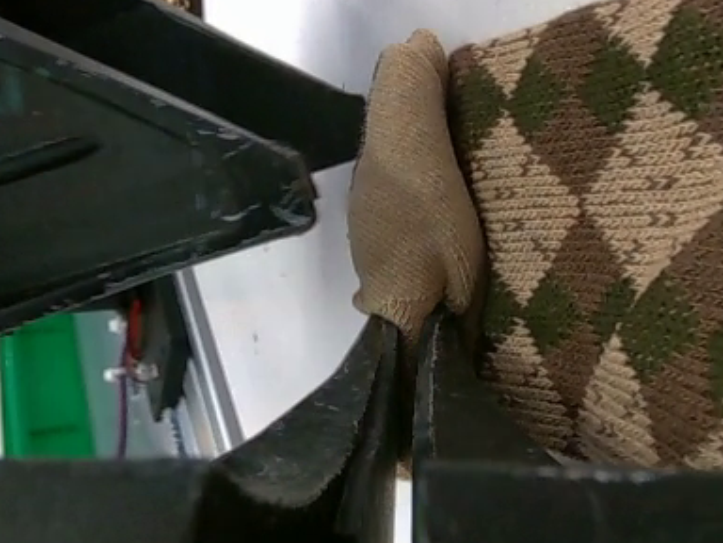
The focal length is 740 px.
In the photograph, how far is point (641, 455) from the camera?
0.333 feet

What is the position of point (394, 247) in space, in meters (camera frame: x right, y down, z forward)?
(0.006, -0.004, 0.138)

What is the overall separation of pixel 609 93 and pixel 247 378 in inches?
8.90

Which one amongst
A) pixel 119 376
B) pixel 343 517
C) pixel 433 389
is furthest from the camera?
pixel 119 376

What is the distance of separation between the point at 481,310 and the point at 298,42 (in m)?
0.136

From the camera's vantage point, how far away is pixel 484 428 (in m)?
0.086

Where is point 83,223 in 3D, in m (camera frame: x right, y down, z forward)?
(-0.046, -0.008, 0.129)

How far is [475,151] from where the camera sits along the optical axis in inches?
5.49

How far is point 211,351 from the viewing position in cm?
35.4

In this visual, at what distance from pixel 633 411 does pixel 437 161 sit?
0.058 m

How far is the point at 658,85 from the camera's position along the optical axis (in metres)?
0.101

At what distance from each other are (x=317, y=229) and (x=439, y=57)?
0.321ft

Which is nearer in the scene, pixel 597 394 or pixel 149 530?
pixel 149 530

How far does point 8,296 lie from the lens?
0.435ft

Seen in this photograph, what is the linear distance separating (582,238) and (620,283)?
0.011 m

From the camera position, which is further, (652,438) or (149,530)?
(652,438)

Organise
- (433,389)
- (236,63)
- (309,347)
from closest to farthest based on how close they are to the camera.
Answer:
(433,389)
(236,63)
(309,347)

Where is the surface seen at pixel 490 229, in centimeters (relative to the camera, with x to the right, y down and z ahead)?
(2.4, -0.8, 13.6)

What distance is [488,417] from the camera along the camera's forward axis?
9.0 cm

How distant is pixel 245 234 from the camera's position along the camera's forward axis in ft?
0.412

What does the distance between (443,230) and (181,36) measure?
88 millimetres

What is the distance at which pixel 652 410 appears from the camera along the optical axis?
0.100 m

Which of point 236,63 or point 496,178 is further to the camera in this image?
point 236,63
